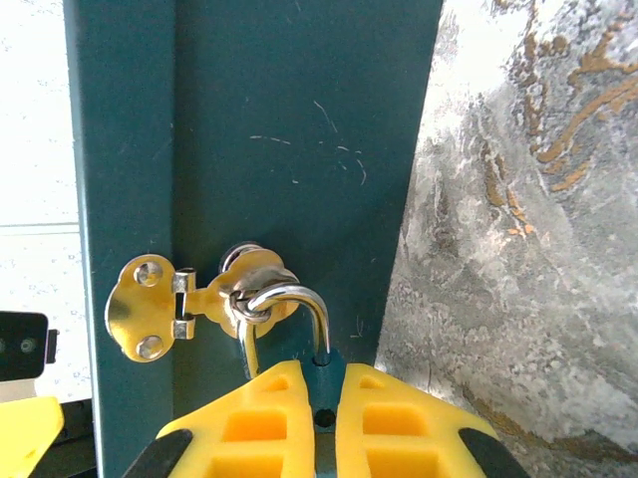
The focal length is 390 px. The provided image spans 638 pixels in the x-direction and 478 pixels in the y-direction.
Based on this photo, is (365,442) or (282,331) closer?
(365,442)

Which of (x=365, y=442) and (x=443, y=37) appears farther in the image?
(x=443, y=37)

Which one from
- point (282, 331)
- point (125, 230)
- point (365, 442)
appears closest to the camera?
point (365, 442)

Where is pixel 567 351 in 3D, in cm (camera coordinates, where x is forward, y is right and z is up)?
(7.0, 4.5, -2.0)

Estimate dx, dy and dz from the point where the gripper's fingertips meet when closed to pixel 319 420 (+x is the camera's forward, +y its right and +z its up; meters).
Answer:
(-0.013, -0.001, -0.002)

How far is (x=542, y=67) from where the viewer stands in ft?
0.232

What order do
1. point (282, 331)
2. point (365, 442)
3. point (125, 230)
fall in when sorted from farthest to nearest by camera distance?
point (282, 331) → point (125, 230) → point (365, 442)

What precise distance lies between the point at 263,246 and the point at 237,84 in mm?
38

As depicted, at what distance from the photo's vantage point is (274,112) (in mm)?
87

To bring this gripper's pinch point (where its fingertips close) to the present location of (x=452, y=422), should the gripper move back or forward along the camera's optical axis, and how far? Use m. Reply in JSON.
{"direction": "back", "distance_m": 0.028}

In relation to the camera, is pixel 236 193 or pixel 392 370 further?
pixel 392 370

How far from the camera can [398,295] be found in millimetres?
108

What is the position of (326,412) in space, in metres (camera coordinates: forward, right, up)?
(0.081, 0.001, -0.036)

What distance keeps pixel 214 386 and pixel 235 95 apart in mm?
77

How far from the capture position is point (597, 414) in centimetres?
6.6

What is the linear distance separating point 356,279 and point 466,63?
6.1 cm

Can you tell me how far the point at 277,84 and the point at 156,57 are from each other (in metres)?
0.025

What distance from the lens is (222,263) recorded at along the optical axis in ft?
0.308

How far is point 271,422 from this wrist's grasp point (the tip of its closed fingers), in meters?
0.024

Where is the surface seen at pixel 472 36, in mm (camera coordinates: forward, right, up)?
(83, 33, 44)

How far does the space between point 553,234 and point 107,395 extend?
0.347 ft

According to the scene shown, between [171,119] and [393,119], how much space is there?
52mm

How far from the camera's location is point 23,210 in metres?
0.725

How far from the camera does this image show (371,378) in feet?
0.272

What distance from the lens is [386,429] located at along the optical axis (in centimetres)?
7.3

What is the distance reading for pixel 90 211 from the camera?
79 mm

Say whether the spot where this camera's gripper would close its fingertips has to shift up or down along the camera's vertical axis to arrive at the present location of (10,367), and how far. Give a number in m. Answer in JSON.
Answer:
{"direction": "down", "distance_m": 0.042}
